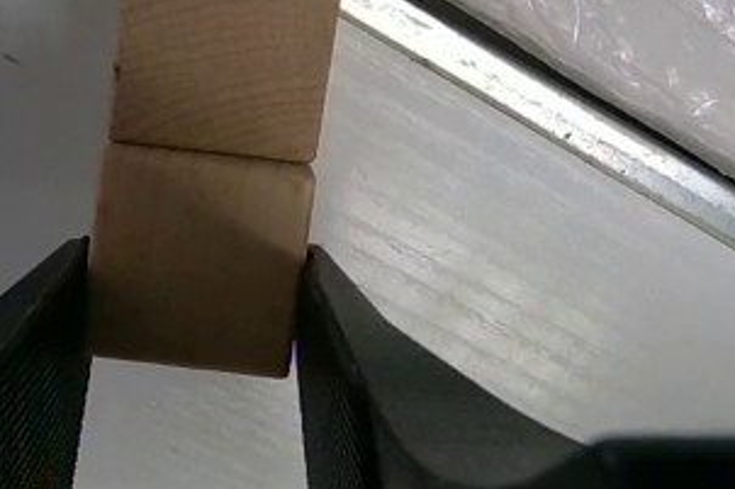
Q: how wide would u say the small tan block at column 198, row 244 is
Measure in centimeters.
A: Roughly 3.0 cm.
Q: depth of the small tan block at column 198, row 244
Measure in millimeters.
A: Estimated at 134 mm.
